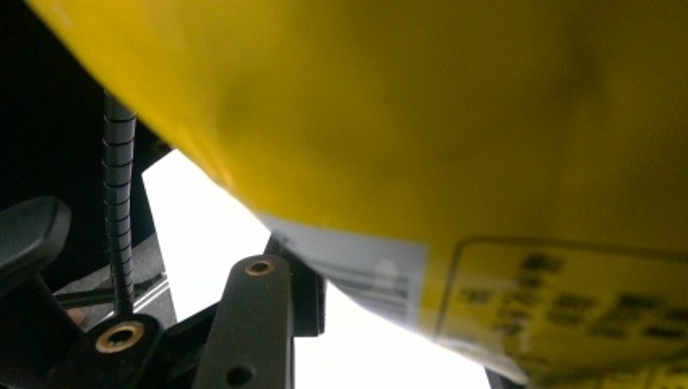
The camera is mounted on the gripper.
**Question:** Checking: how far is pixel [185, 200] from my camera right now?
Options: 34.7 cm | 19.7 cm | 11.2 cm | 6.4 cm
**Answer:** 34.7 cm

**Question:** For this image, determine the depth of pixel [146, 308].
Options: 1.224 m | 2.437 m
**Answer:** 1.224 m

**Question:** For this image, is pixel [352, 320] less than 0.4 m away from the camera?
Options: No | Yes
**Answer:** Yes

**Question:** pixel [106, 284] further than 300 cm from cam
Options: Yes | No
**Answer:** No

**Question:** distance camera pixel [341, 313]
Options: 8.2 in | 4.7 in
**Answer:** 8.2 in

